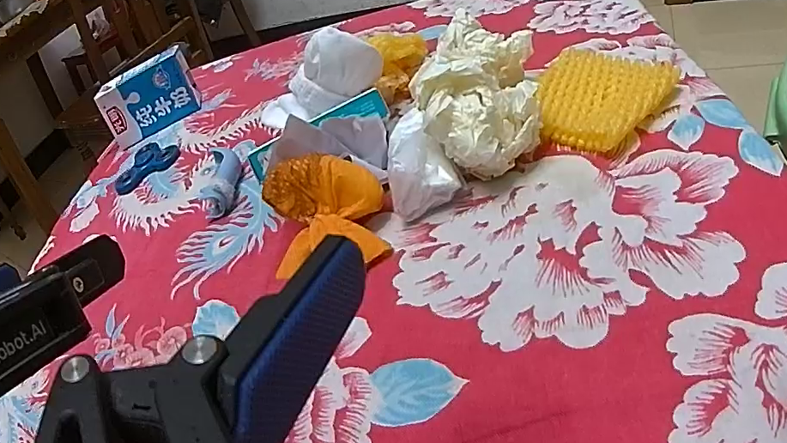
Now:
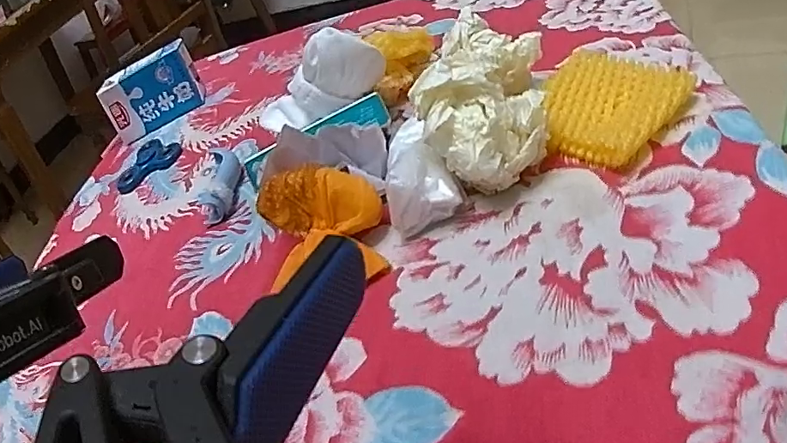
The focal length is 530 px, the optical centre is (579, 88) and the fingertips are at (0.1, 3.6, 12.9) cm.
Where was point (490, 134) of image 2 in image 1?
[488, 121]
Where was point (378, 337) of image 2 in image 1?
[382, 315]
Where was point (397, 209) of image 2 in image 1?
[400, 195]
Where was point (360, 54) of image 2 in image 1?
[360, 54]
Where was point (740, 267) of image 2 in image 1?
[726, 237]
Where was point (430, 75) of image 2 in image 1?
[429, 67]
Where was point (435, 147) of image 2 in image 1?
[434, 135]
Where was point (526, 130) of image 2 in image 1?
[521, 117]
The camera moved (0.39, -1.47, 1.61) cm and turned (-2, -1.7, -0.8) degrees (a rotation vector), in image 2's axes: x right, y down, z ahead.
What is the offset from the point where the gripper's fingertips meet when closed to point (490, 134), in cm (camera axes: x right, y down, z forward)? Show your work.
Match in image 1: (488, 121)
Lens distortion: small
Without the rotation = (488, 121) rotated by (2, 1.7, 0.8) degrees = (504, 101)
Disparity in y = 101 - 134 = -33 px
Pixels from centre = 101 - 88 = 13 px
Depth = (focal length × move down - pixels from centre × move ahead) / disparity = (530 × (-1.47) - 13 × 1.61) / (-33) = (-779.1 - 20.93) / (-33) = -800.03 / (-33) = 24.2 cm
Right of the camera = (x - centre x) × depth / focal length = (490 - 579) × 24.2 / 530 = -4.1 cm
Down from the camera = (y - centre y) × depth / focal length = (134 - 88) × 24.2 / 530 = 2.1 cm
From the fingertips = (right, down, depth) - fingertips = (-4.1, 2.1, 24.2) - (0.1, 3.6, 12.9) = (-4.2, -1.5, 11.3) cm
Between the fingers? no
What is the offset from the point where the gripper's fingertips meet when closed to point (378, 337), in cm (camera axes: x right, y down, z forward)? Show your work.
Match in image 1: (382, 315)
Lens distortion: too large to triangulate
Estimated depth ≈ 19.2 cm
Right of the camera ≈ -8.4 cm
Down from the camera ≈ 10.4 cm
From the fingertips = (right, down, depth) - fingertips = (-8.4, 10.4, 19.2) - (0.1, 3.6, 12.9) = (-8.5, 6.8, 6.3) cm
Between the fingers? no
